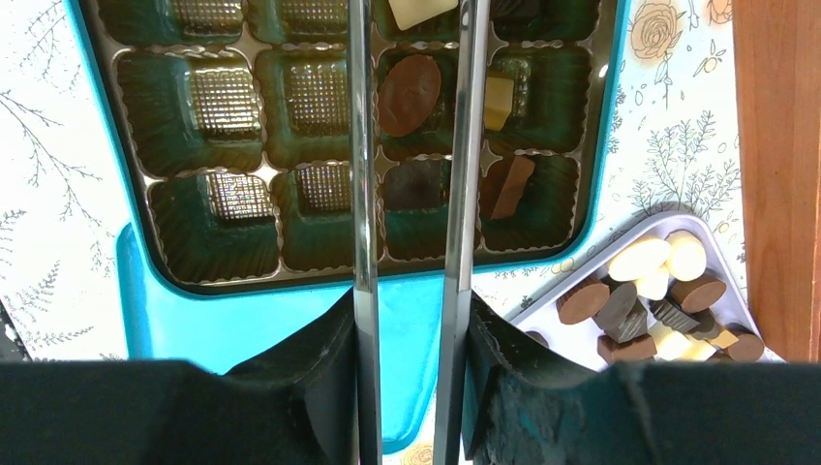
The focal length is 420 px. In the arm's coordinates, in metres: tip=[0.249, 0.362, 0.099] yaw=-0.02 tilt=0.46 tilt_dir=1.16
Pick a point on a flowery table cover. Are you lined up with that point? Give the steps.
Flowery table cover: at (671, 171)
Going straight down, the gripper lands at: (398, 247)
Gap right in the picture ≈ 0.181 m
Gap up in the picture ≈ 0.005 m
Picture right, in the arm's axes = (cos(yaw), sin(yaw)) = (cos(-0.02), sin(-0.02)) = (1.000, -0.020)
Picture up, in the arm's axes = (-sin(yaw), cos(yaw)) = (0.020, 1.000)
Move = gap right · picture right + gap up · picture up = 0.181 · (1.000, -0.020) + 0.005 · (0.020, 1.000) = (0.181, 0.001) m
New position = tip + move = (0.249, 0.362) + (0.181, 0.001) = (0.430, 0.363) m
Distance to move = √(0.181² + 0.001²) = 0.181 m
Lined up (within 0.02 m)? 0.181 ≥ 0.02, so no
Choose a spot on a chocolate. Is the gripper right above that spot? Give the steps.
Chocolate: at (411, 84)
Going straight down, the gripper lands at: (398, 247)
Gap right in the picture ≈ 0.012 m
Gap up in the picture ≈ 0.062 m
Picture right, in the arm's axes = (cos(yaw), sin(yaw)) = (cos(-0.02), sin(-0.02)) = (1.000, -0.020)
Picture up, in the arm's axes = (-sin(yaw), cos(yaw)) = (0.020, 1.000)
Move = gap right · picture right + gap up · picture up = 0.012 · (1.000, -0.020) + 0.062 · (0.020, 1.000) = (0.013, 0.062) m
New position = tip + move = (0.249, 0.362) + (0.013, 0.062) = (0.262, 0.424) m
Distance to move = √(0.013² + 0.062²) = 0.063 m
Lined up (within 0.02 m)? 0.063 ≥ 0.02, so no
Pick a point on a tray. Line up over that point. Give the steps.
Tray: at (571, 339)
Going straight down, the gripper lands at: (398, 247)
Gap right in the picture ≈ 0.134 m
Gap up in the picture ≈ -0.119 m
Picture right, in the arm's axes = (cos(yaw), sin(yaw)) = (cos(-0.02), sin(-0.02)) = (1.000, -0.020)
Picture up, in the arm's axes = (-sin(yaw), cos(yaw)) = (0.020, 1.000)
Move = gap right · picture right + gap up · picture up = 0.134 · (1.000, -0.020) + (-0.119) · (0.020, 1.000) = (0.132, -0.122) m
New position = tip + move = (0.249, 0.362) + (0.132, -0.122) = (0.381, 0.240) m
Distance to move = √(0.132² + (-0.122)²) = 0.180 m
Lined up before the move (within 0.02 m)? 0.180 ≥ 0.02, so no
